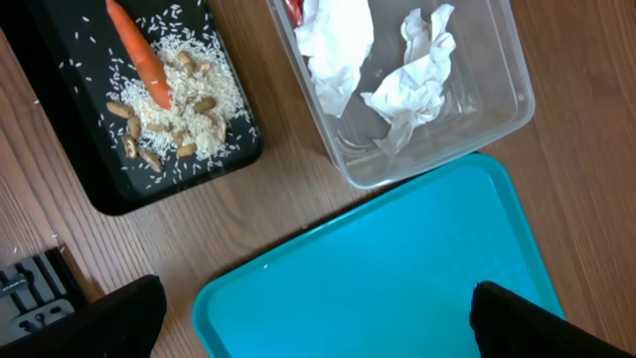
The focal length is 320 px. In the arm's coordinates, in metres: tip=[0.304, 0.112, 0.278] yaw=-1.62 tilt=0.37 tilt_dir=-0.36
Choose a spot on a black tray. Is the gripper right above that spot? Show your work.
Black tray: pixel (91, 157)
Going straight down, the gripper lands at: (289, 182)
Gap right in the image: about -0.211 m
Gap up in the image: about 0.028 m
Image right, in the arm's axes = (cos(yaw), sin(yaw)) = (cos(-1.62), sin(-1.62)) = (-0.049, -0.999)
Image up, in the arm's axes = (-sin(yaw), cos(yaw)) = (0.999, -0.049)
Move = gap right * image right + gap up * image up = -0.211 * (-0.049, -0.999) + 0.028 * (0.999, -0.049) = (0.038, 0.209) m
New position = tip + move = (0.304, 0.112) + (0.038, 0.209) = (0.342, 0.321) m
Distance to move = sqrt(0.038^2 + 0.209^2) = 0.212 m
Lined up (within 0.02 m)? 0.212 >= 0.02, so no
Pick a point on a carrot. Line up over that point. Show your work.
Carrot: pixel (139, 55)
Going straight down, the gripper lands at: (289, 182)
Gap right in the image: about -0.152 m
Gap up in the image: about 0.132 m
Image right, in the arm's axes = (cos(yaw), sin(yaw)) = (cos(-1.62), sin(-1.62)) = (-0.049, -0.999)
Image up, in the arm's axes = (-sin(yaw), cos(yaw)) = (0.999, -0.049)
Move = gap right * image right + gap up * image up = -0.152 * (-0.049, -0.999) + 0.132 * (0.999, -0.049) = (0.139, 0.145) m
New position = tip + move = (0.304, 0.112) + (0.139, 0.145) = (0.443, 0.257) m
Distance to move = sqrt(0.139^2 + 0.145^2) = 0.201 m
Lined up already (within 0.02 m)? 0.201 >= 0.02, so no
